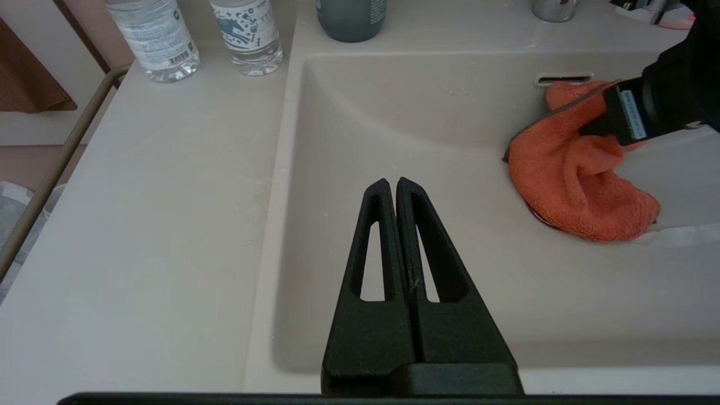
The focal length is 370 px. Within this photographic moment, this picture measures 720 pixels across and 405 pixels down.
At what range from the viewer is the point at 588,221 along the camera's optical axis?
0.382 m

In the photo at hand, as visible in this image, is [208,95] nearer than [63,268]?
No

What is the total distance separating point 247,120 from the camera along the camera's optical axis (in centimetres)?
41.7

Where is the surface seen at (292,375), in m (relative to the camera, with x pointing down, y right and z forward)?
(0.096, -0.039, 0.210)

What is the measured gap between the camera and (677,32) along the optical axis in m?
0.400

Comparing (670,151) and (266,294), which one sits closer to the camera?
(266,294)

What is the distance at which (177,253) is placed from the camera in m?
0.327

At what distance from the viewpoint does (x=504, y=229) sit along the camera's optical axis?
412 millimetres

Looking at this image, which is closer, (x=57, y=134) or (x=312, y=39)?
(x=312, y=39)

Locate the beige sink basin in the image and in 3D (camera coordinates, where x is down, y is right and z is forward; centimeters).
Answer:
(439, 129), at (-9.7, 9.7, 45.0)

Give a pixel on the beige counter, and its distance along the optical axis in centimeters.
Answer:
[169,197], 36.0 centimeters

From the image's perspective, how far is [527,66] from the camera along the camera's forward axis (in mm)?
402

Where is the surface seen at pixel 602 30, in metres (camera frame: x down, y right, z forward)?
(-0.201, 0.273, 0.408)

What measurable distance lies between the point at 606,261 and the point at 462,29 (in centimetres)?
30.0

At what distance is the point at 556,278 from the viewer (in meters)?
0.380

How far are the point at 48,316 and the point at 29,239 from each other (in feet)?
0.445

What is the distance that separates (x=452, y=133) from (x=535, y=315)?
0.227 meters

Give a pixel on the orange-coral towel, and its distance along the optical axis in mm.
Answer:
(574,185), 379 mm

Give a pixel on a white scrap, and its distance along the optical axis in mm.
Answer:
(686, 233), 392 mm

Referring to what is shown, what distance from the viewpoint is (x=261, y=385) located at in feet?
0.678

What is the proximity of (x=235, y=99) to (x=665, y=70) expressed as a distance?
0.420 m
